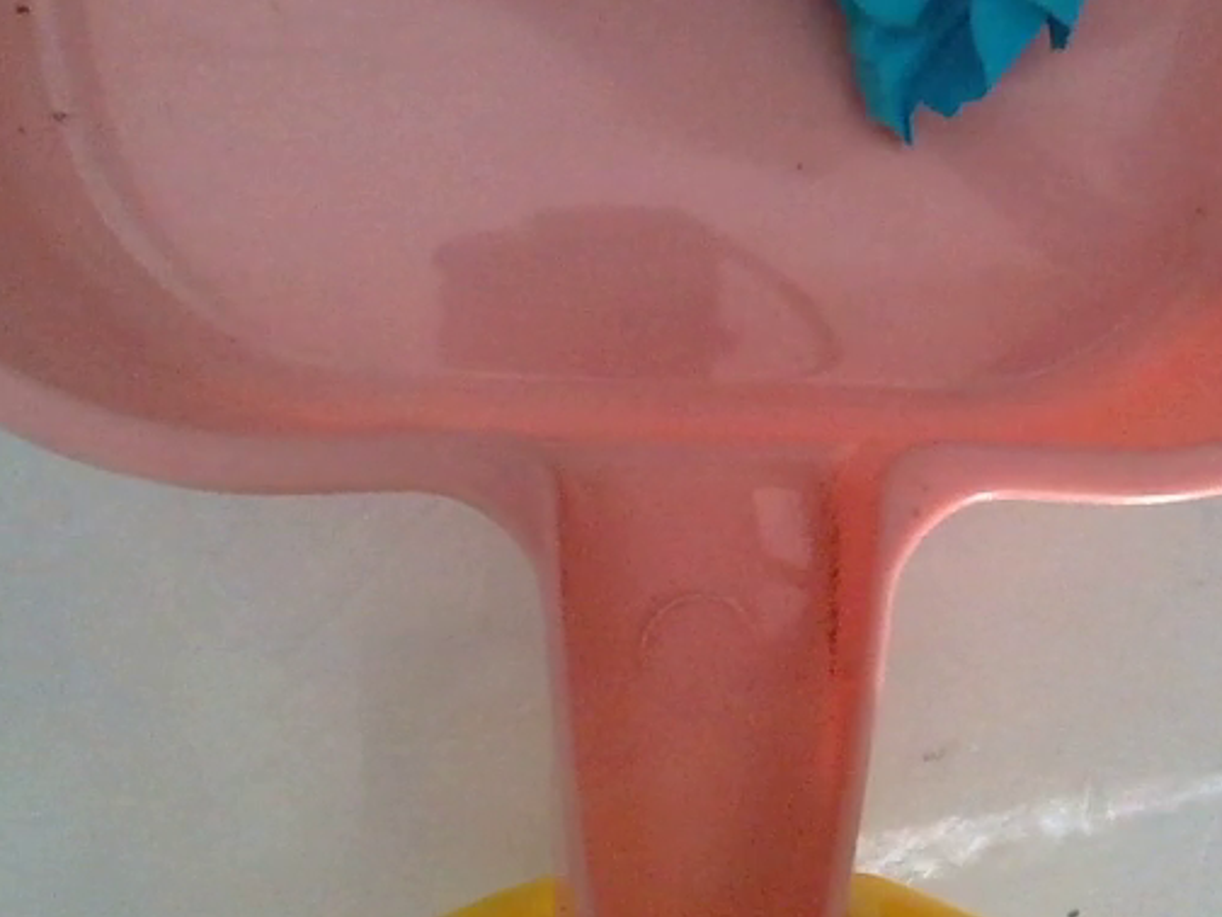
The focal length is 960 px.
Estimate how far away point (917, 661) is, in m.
0.108
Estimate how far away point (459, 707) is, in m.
0.104
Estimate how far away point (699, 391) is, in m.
0.098
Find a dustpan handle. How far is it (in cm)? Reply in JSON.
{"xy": [721, 576], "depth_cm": 7.1}
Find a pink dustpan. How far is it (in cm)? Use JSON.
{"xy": [585, 268], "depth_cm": 9.7}
